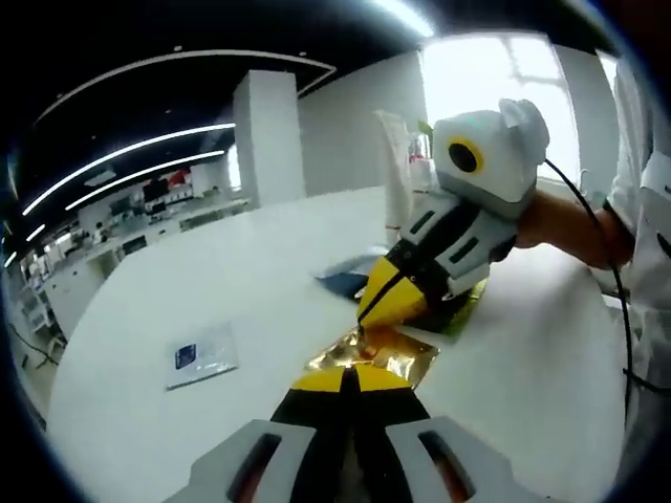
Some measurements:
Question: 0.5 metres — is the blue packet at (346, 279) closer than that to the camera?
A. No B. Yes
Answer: B

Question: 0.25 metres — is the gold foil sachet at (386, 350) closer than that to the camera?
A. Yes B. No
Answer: A

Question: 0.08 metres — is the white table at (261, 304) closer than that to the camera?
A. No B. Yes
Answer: A

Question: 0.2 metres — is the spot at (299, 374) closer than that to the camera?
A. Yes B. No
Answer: A

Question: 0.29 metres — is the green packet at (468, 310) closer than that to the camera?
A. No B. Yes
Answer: B

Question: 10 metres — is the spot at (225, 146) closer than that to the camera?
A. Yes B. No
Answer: A

